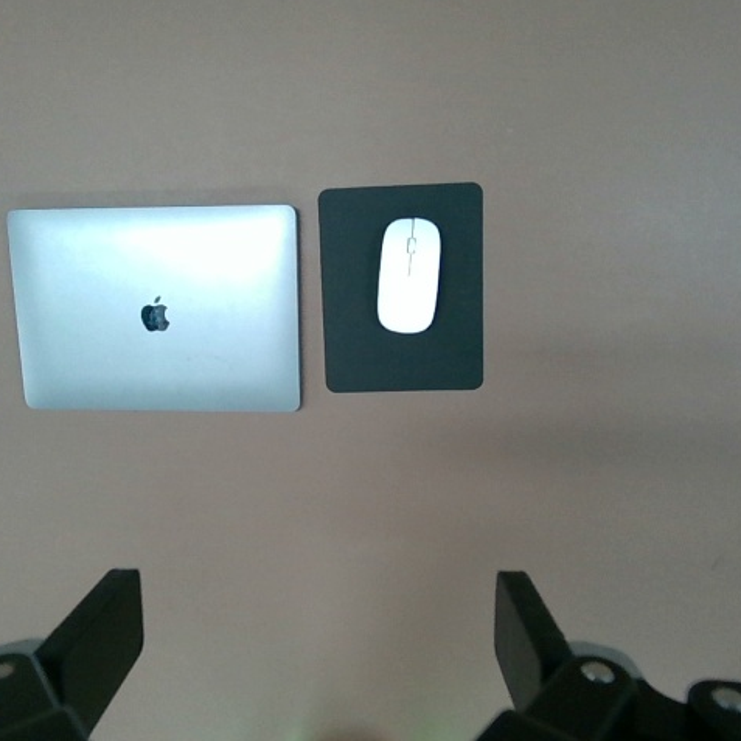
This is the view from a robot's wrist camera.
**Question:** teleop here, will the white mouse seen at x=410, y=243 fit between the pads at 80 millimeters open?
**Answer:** Yes.

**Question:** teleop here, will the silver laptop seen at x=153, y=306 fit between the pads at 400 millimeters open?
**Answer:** Yes.

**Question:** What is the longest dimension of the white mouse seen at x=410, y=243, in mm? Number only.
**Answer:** 116

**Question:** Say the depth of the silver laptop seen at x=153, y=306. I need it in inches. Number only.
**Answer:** 24.8

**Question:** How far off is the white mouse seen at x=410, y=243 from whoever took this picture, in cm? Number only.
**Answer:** 59.6

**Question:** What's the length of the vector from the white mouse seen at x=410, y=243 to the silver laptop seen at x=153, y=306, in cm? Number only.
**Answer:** 27.5

